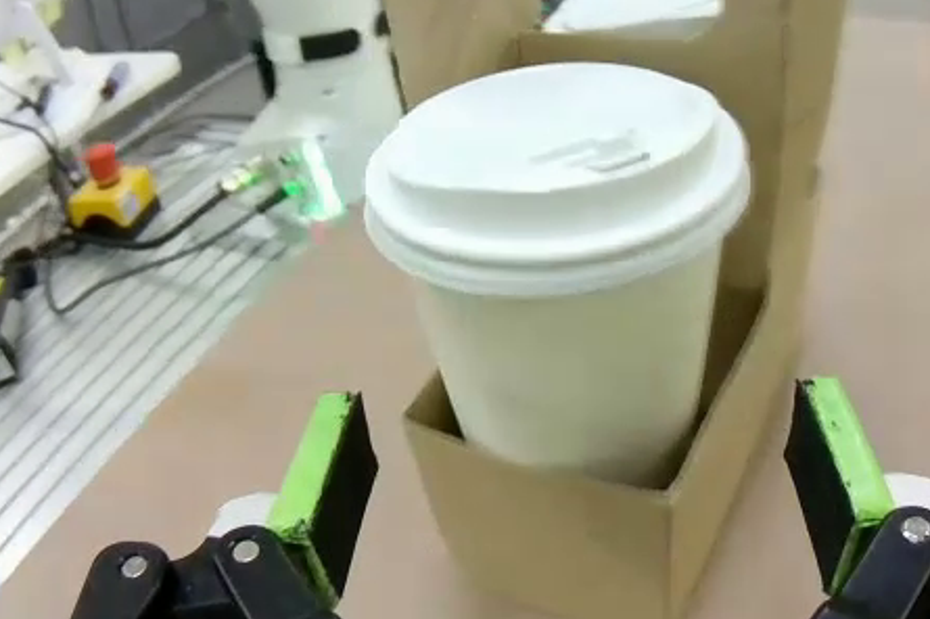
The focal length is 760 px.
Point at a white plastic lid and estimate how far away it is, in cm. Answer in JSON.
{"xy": [565, 178], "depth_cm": 14.5}
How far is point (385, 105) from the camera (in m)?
0.707
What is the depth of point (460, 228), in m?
0.148
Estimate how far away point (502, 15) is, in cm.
21.8
